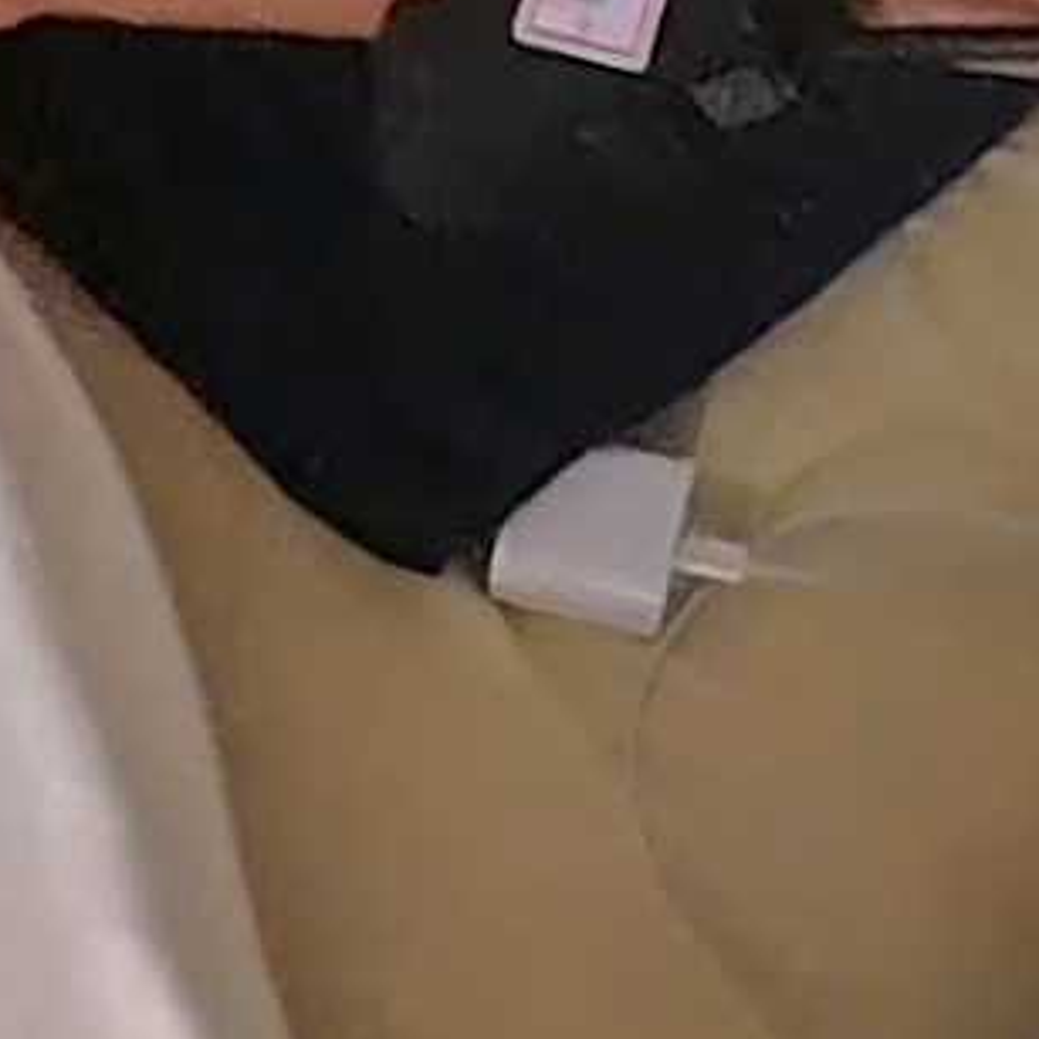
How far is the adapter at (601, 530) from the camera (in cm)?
52.7
